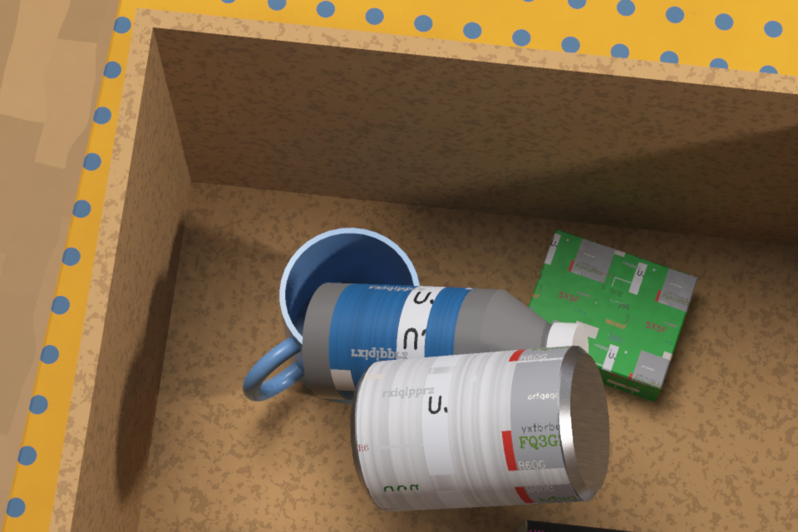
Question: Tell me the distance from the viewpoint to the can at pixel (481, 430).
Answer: approx. 94.9 centimetres

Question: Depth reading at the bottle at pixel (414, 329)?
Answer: approx. 103.0 centimetres

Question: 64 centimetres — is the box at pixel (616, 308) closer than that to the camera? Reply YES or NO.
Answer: NO

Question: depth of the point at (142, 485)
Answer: approx. 116.6 centimetres

